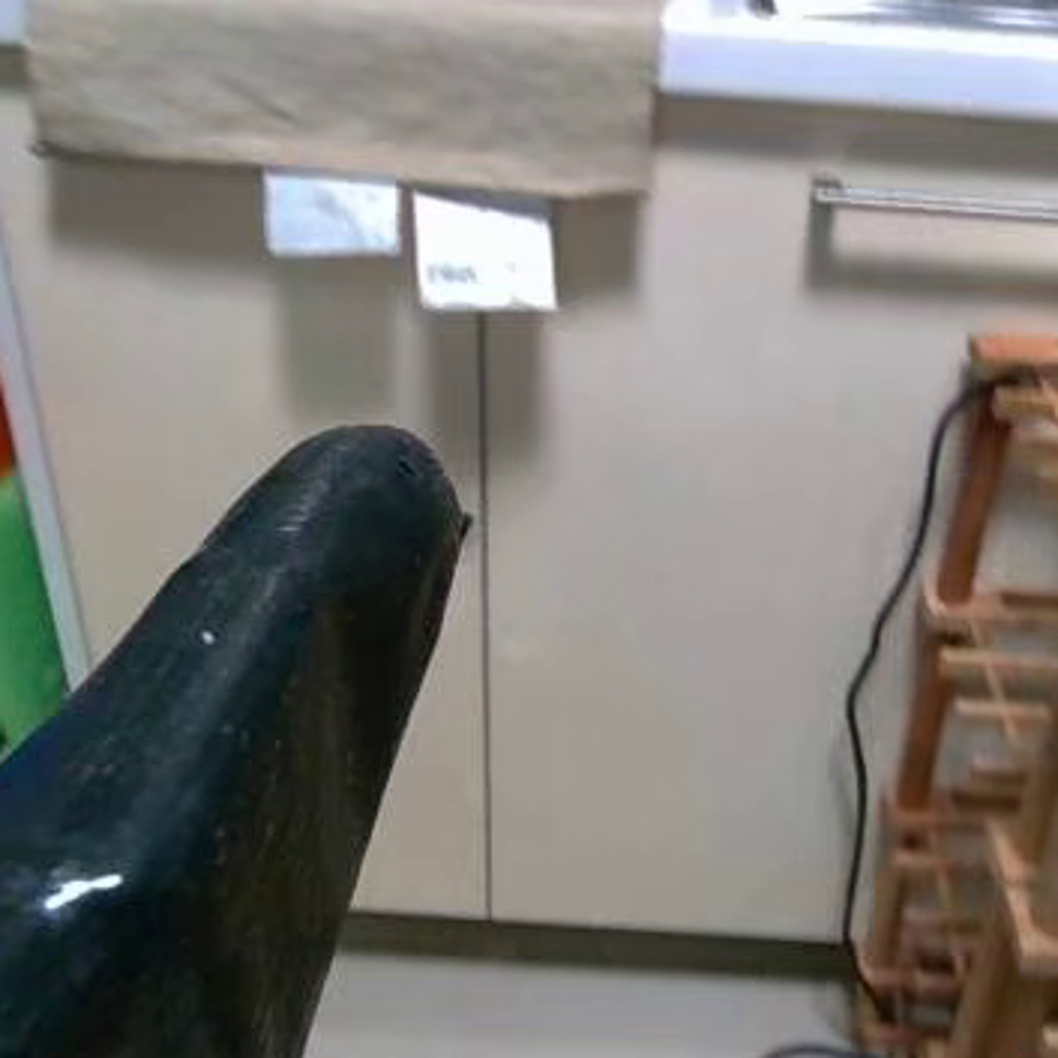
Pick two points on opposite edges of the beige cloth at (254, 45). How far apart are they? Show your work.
Physical size ≈ 31.8 cm
Edge pixels: (30, 25), (654, 82)
Size in the image = √((654 − 30)² + (82 − 25)²) = 627 px
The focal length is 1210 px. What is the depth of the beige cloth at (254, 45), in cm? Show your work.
Depth = focal length × physical size ÷ size in the image = 1210 × 31.8 ÷ 627 = 61.4 cm
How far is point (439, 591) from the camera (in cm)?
10.1
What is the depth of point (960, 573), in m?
0.723
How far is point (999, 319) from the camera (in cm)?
67.5
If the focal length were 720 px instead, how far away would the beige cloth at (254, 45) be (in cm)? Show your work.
Depth = focal length × physical size ÷ size in the image = 720 × 31.8 ÷ 627 = 36.5 cm
